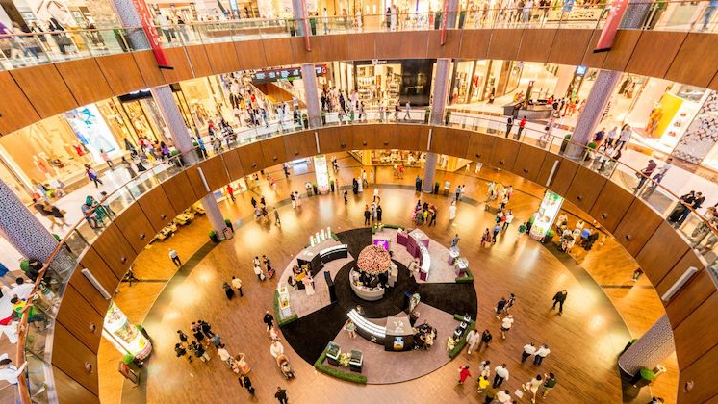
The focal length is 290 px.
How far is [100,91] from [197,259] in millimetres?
10128

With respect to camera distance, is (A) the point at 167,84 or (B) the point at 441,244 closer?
(A) the point at 167,84

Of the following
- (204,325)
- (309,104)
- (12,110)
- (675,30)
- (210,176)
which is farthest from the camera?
(309,104)

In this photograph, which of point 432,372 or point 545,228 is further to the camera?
point 545,228

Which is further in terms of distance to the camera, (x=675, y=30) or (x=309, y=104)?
(x=309, y=104)

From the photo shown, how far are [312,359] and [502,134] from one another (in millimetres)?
14738

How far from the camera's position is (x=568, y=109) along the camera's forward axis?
1921 cm

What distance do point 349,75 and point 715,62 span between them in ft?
67.2

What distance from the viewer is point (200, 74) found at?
45.9 feet

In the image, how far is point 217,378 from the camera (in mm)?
11846

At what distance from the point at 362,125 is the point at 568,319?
49.5 feet

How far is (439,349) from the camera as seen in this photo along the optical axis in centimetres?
1249

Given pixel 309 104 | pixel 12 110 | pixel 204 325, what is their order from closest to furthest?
pixel 12 110
pixel 204 325
pixel 309 104

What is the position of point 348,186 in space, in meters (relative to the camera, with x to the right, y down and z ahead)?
(-0.80, -1.27, 23.50)

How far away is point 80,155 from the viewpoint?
1500cm

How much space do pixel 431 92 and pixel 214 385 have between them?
23.0 m

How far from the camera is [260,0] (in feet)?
80.2

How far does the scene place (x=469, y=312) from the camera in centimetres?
1392

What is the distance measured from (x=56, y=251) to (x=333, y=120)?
14550 mm

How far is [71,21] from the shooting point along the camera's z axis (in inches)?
607

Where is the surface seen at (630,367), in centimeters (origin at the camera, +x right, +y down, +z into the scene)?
(1031, 629, 1116)

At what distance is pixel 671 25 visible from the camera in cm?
949

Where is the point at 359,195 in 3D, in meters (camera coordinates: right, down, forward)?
(0.04, -0.48, 22.42)
